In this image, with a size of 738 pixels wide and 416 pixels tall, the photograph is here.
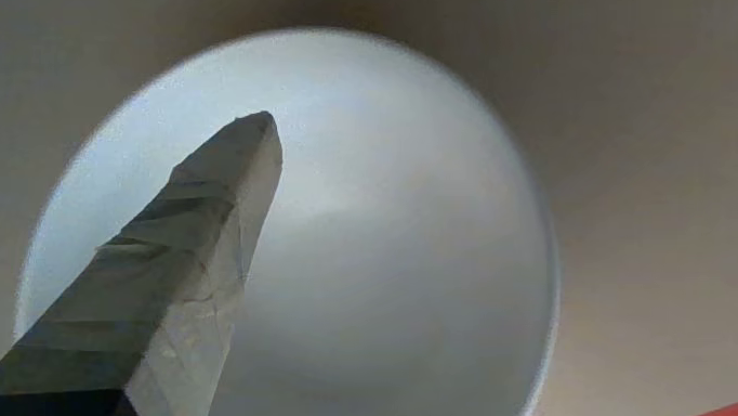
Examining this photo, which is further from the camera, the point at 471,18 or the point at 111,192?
the point at 471,18

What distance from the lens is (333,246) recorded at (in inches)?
8.13

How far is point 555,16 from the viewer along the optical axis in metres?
0.227

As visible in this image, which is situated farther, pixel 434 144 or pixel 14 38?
pixel 14 38

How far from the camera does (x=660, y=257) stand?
197 mm

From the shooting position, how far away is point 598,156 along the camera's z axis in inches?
8.30

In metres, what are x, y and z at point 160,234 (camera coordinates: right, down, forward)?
(-0.027, 0.003, 0.097)

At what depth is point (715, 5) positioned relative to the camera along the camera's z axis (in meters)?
0.213

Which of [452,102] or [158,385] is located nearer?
[158,385]

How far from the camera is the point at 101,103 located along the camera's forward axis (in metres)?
0.259

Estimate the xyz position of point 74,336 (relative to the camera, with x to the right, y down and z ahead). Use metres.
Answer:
(-0.032, 0.014, 0.084)

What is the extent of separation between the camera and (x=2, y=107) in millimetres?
269

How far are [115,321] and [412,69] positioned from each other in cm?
10.4

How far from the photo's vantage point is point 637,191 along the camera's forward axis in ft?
0.671

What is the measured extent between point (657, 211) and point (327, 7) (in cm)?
13.1

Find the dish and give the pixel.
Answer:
[392, 264]

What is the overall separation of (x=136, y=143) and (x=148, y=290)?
101 millimetres

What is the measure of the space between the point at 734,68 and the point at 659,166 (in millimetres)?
42
